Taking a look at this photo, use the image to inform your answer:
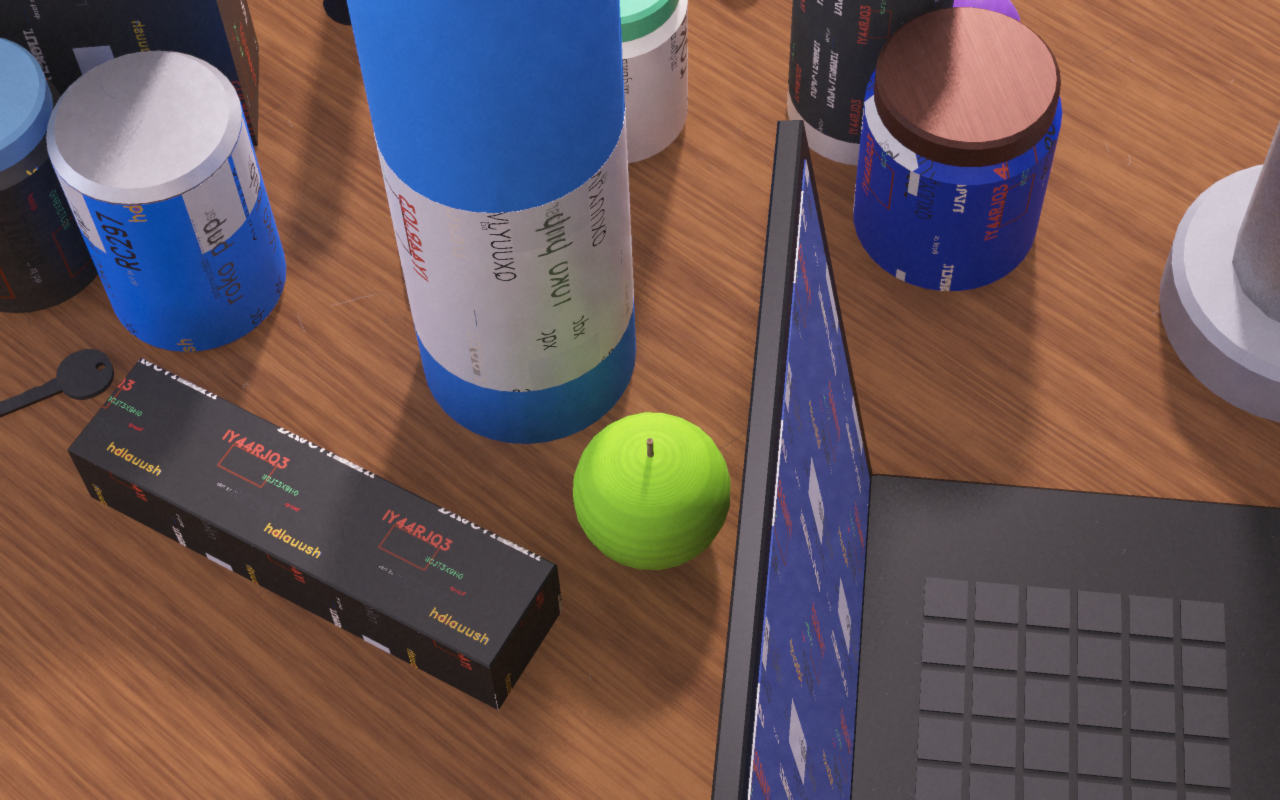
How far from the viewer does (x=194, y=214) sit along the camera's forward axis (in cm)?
79.7

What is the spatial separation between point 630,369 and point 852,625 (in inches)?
6.27

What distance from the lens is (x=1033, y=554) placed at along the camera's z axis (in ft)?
2.631

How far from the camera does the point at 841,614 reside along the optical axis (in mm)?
724

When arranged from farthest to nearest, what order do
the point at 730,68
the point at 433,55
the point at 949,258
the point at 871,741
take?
the point at 730,68, the point at 949,258, the point at 871,741, the point at 433,55

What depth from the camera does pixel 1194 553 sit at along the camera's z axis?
80.1 cm

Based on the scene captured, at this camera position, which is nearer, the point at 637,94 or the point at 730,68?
the point at 637,94

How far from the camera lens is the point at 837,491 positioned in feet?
2.347

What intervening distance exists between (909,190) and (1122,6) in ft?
0.658

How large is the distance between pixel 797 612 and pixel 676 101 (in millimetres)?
335

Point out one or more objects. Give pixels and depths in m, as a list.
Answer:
- jar (956,148): 0.798 m
- key (68,381): 0.864 m

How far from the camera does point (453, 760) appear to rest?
0.777 meters

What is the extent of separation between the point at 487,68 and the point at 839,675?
9.32 inches

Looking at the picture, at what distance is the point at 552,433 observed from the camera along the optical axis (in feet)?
2.763

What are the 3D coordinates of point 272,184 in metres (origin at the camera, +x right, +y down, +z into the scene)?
(-0.160, -0.094, 0.918)

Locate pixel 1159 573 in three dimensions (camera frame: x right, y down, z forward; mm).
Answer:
(196, 65, 796)

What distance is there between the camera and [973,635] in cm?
78.5

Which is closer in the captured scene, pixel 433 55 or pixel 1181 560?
pixel 433 55
